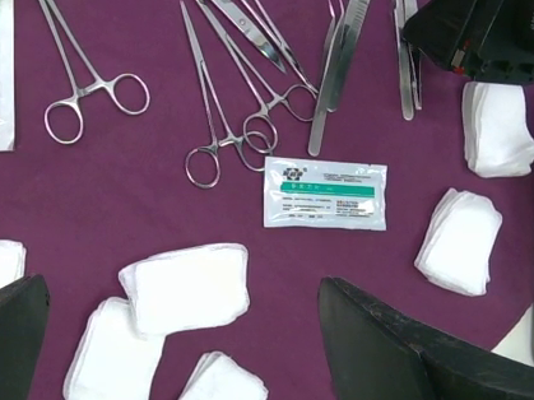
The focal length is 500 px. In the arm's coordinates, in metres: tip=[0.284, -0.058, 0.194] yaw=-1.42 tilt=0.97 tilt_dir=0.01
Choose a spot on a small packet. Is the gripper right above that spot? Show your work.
Small packet: pixel (306, 192)
Spot straight below the gripper: (137, 275)
Offset right in the picture ≈ 0.119 m
Offset up in the picture ≈ 0.057 m
Picture right, in the arm's axes = (cos(yaw), sin(yaw)) = (cos(-1.42), sin(-1.42)) = (0.150, -0.989)
Picture up, in the arm's axes = (-sin(yaw), cos(yaw)) = (0.989, 0.150)
Move = offset right × picture right + offset up × picture up = 0.119 × (0.150, -0.989) + 0.057 × (0.989, 0.150) = (0.074, -0.109) m
Target = tip + move = (0.284, -0.058) + (0.074, -0.109) = (0.358, -0.167) m
Length of the move = √(0.074² + (-0.109)²) = 0.132 m
Lined up (within 0.02 m)? 0.132 ≥ 0.02, so no
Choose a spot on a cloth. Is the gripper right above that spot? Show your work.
Cloth: pixel (224, 396)
Spot straight below the gripper: (137, 275)
Offset right in the picture ≈ 0.060 m
Offset up in the picture ≈ -0.081 m
Picture right, in the arm's axes = (cos(yaw), sin(yaw)) = (cos(-1.42), sin(-1.42)) = (0.150, -0.989)
Picture up, in the arm's axes = (-sin(yaw), cos(yaw)) = (0.989, 0.150)
Move = offset right × picture right + offset up × picture up = 0.060 × (0.150, -0.989) + (-0.081) × (0.989, 0.150) = (-0.071, -0.071) m
Target = tip + move = (0.284, -0.058) + (-0.071, -0.071) = (0.213, -0.129) m
Length of the move = √((-0.071)² + (-0.071)²) = 0.100 m
Lined up (within 0.02 m)? 0.100 ≥ 0.02, so no
